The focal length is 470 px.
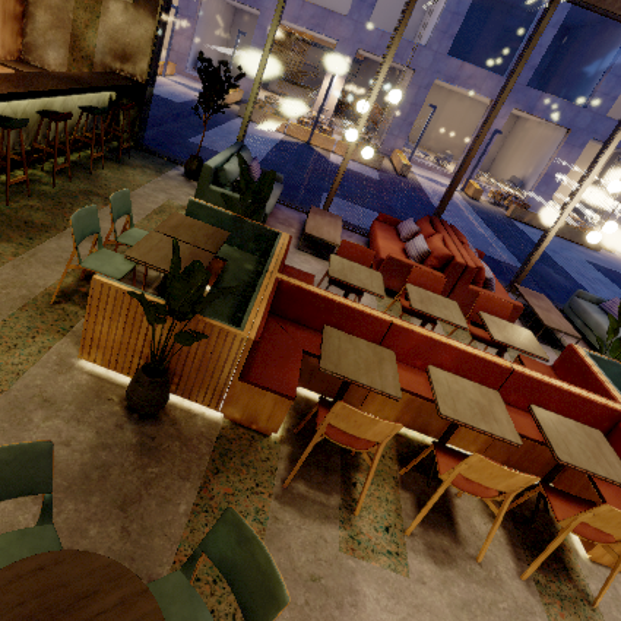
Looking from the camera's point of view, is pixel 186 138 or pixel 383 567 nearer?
pixel 383 567

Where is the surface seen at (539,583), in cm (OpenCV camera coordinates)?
(162, 197, 362)

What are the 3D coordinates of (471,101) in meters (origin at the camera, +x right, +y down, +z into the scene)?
(9.92, -13.24, 30.86)

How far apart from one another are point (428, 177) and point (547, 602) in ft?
70.2

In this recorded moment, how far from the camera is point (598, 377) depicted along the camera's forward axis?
5.26m

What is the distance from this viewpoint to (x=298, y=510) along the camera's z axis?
3259 millimetres

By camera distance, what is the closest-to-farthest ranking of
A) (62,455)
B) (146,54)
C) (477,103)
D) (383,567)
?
1. (62,455)
2. (383,567)
3. (146,54)
4. (477,103)

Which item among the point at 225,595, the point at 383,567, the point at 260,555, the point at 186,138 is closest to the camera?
the point at 260,555

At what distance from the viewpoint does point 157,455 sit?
3140 mm

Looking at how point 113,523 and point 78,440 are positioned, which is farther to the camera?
point 78,440

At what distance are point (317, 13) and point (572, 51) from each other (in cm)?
1477

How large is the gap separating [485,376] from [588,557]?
1.59m

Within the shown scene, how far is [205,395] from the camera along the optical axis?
362 cm

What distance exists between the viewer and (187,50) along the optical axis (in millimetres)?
23030

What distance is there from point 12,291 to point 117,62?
6133 mm

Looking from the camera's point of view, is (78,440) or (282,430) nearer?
(78,440)

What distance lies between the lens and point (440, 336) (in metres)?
4.62

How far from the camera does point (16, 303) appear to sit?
3.83 meters

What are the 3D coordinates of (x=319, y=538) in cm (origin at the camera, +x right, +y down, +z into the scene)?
(4, 151, 314)

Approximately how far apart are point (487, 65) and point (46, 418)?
33543mm

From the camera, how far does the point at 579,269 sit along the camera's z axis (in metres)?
16.5

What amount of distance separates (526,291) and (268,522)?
7440 mm

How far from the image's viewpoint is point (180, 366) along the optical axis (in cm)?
350
